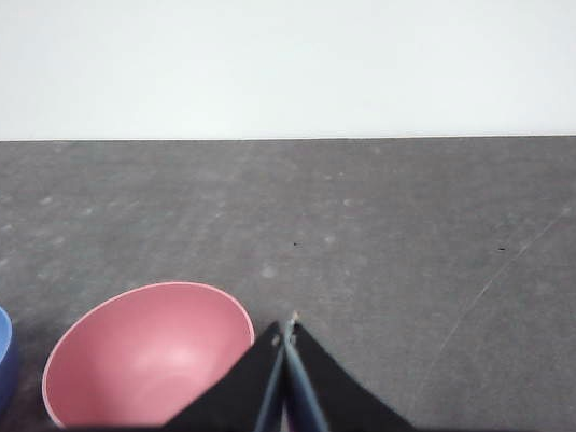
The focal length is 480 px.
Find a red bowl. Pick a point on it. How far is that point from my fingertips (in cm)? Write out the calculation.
Where the fingertips would meet: pixel (284, 333), depth ≈ 13.4 cm
Red bowl: pixel (131, 364), depth ≈ 41.0 cm
Ahead = object depth - fingertip depth = 41.0 - 13.4 = 27.6 cm
Right of the fingertips ≈ -12.9 cm
Down from the fingertips ≈ 7.9 cm
Total distance = sqrt(ahead^2 + right^2 + down^2) = sqrt(27.6^2 + (-12.9)^2 + 7.9^2) = 31.5 cm
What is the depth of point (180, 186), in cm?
69.9
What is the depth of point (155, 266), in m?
0.550
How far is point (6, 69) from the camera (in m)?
0.806
